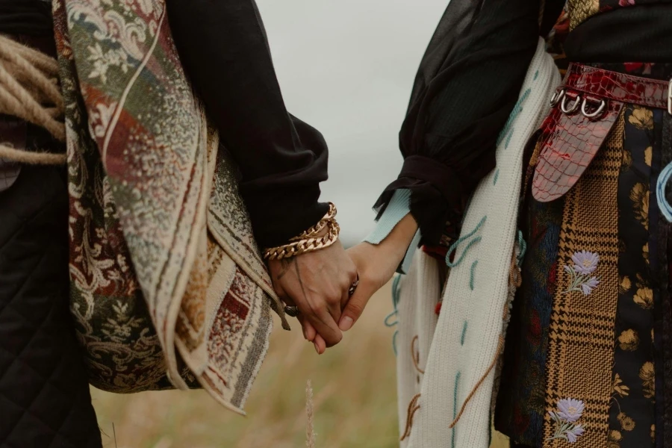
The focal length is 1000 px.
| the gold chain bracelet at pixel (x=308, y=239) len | 7 cm. |
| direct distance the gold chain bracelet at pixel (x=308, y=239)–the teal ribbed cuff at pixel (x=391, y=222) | 16 cm. |
